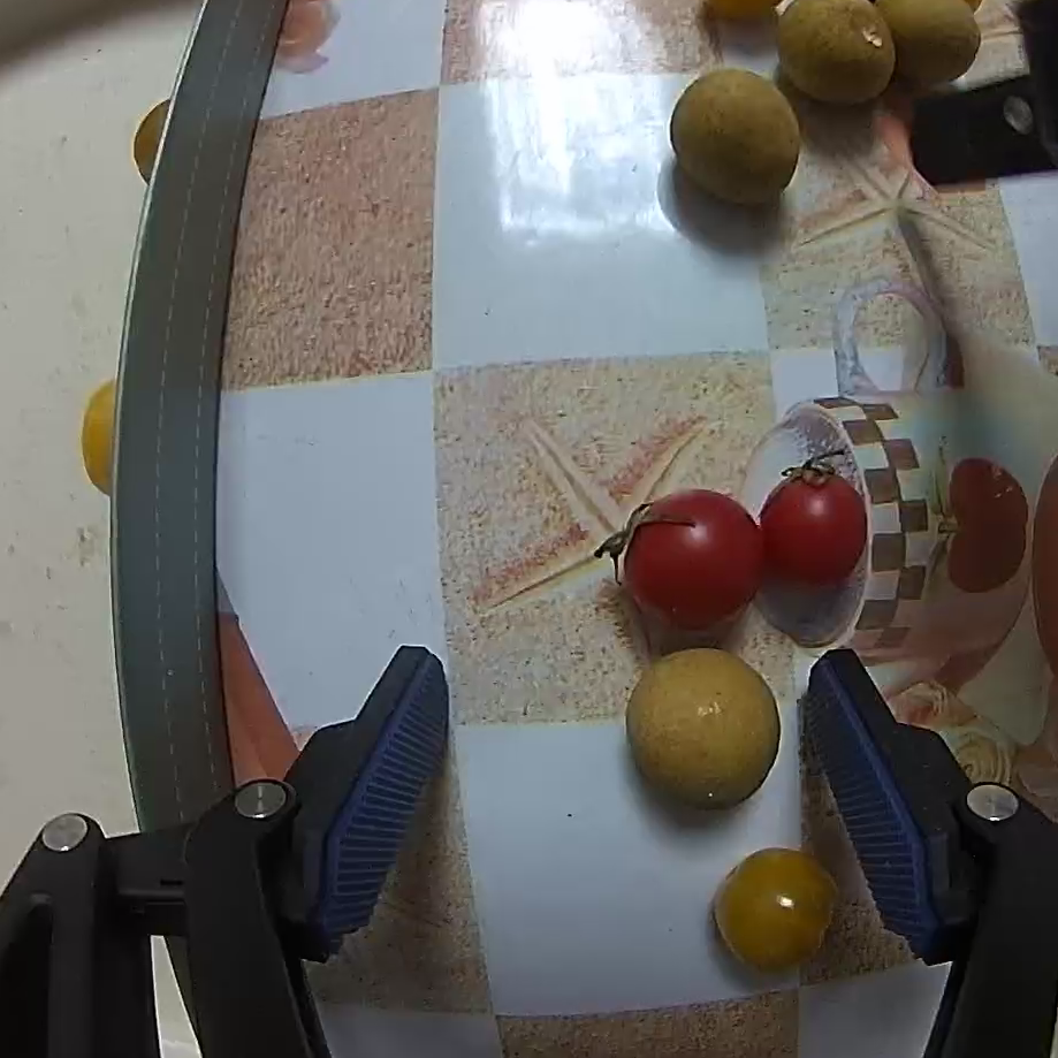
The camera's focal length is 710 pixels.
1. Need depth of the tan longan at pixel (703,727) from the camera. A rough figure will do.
Around 11 cm.
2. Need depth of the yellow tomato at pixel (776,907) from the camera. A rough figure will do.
Around 11 cm.
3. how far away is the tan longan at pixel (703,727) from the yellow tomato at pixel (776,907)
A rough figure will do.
My estimate is 4 cm.
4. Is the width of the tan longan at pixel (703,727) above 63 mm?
No
